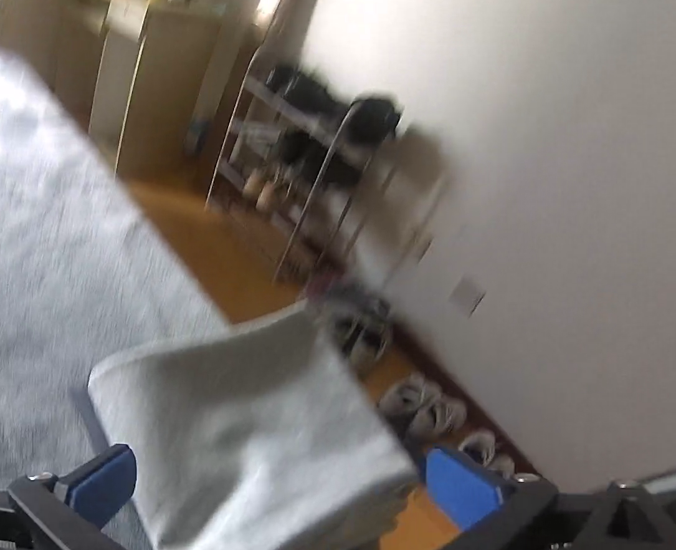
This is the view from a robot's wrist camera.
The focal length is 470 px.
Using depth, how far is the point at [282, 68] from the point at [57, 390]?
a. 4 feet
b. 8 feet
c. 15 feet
a

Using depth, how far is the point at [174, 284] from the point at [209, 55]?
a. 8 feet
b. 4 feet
b

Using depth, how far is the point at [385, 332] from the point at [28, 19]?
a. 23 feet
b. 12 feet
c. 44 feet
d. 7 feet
d

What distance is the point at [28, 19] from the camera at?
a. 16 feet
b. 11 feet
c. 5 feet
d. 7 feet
c

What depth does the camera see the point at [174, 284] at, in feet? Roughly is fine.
2 feet.

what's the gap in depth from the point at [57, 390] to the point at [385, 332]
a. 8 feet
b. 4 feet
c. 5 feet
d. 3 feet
b

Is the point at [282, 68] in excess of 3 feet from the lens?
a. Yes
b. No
a

